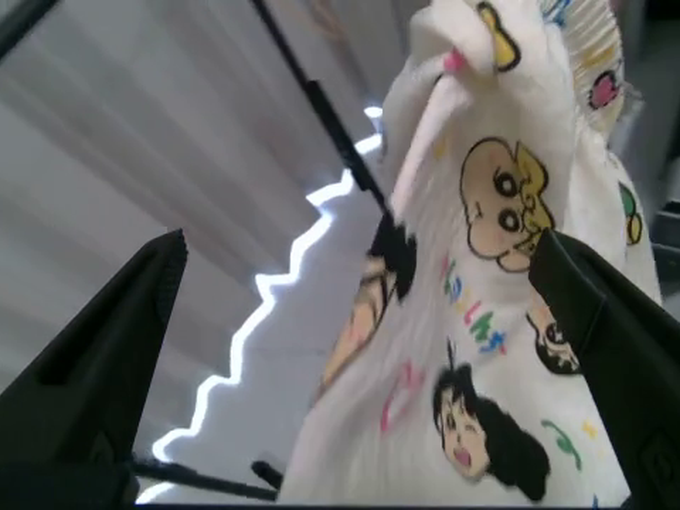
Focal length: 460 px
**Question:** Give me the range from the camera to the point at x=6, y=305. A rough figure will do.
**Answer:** 100 cm

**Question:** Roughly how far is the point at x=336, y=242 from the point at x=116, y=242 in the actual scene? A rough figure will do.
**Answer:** 67 cm

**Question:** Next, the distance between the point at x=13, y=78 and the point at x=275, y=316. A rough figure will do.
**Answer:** 90 cm

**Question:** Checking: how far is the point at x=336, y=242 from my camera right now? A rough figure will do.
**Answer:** 152 cm

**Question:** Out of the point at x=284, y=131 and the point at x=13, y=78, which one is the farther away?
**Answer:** the point at x=284, y=131

